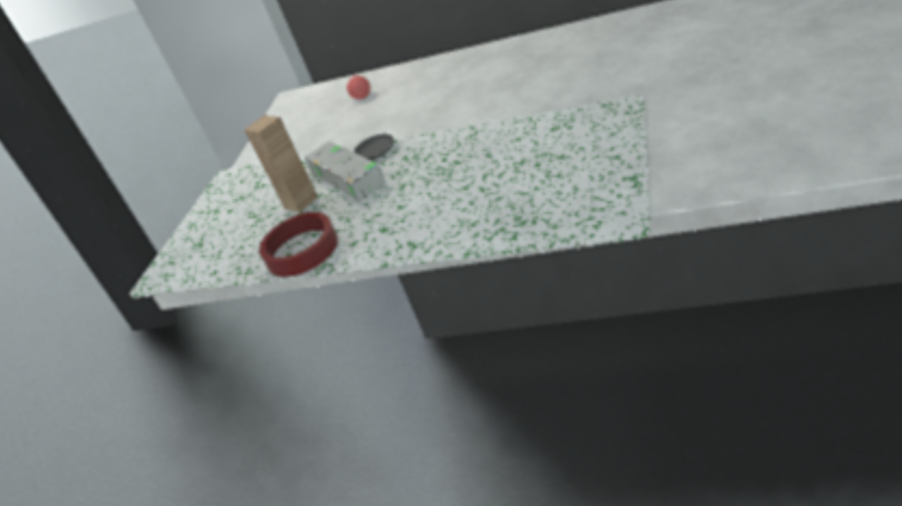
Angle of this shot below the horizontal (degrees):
36 degrees
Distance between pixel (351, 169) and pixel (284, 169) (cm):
8 centimetres
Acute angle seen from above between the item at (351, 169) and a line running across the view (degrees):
52 degrees
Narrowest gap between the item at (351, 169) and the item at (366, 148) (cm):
1 centimetre
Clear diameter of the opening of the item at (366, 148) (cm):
5 centimetres
